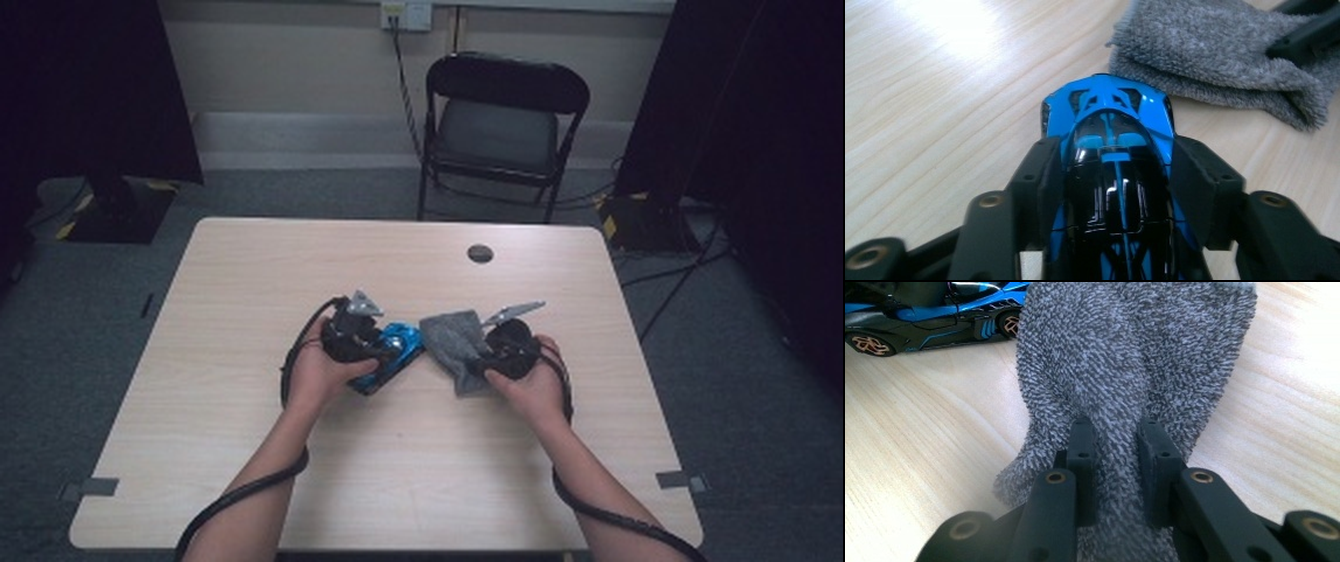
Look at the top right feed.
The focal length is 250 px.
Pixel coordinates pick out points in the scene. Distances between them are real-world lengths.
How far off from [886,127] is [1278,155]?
227 millimetres

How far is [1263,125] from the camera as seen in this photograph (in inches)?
6.09

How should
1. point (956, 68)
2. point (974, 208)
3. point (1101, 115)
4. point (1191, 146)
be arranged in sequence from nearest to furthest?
point (974, 208)
point (1191, 146)
point (1101, 115)
point (956, 68)

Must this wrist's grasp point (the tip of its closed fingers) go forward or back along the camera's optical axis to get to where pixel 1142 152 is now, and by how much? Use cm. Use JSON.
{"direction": "back", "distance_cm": 1.8}

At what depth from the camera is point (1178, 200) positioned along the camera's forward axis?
8.4 cm

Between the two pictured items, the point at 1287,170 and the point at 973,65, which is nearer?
the point at 1287,170

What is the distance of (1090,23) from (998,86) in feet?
0.277

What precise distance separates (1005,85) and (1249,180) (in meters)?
0.154

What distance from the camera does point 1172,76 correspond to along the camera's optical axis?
14.8 cm

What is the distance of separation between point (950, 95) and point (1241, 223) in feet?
0.539

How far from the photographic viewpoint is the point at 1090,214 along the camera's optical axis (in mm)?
85

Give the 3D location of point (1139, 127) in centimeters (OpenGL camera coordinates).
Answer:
(1.9, 0.5, -10.3)

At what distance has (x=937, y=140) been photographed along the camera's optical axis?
0.467ft

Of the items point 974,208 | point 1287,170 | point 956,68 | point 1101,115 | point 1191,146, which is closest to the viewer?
point 974,208

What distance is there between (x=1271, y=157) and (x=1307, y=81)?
5.0 cm

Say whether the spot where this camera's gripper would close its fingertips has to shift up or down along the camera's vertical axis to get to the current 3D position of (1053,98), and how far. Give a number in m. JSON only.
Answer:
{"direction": "up", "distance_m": 0.027}

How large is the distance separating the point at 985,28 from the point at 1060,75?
7.1 centimetres

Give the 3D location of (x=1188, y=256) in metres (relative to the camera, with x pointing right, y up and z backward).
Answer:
(0.031, -0.037, -0.081)

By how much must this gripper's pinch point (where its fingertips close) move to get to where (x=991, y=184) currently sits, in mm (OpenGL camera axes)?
(-62, -16, -18)

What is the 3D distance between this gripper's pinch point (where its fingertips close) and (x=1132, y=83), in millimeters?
42

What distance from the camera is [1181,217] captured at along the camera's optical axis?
0.283ft

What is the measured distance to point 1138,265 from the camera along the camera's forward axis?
7.8cm

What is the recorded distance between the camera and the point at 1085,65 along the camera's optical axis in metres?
0.172

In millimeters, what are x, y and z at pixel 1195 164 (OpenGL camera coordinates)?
(30, -7, -75)

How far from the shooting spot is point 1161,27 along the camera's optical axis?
144 mm

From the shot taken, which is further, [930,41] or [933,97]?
[930,41]
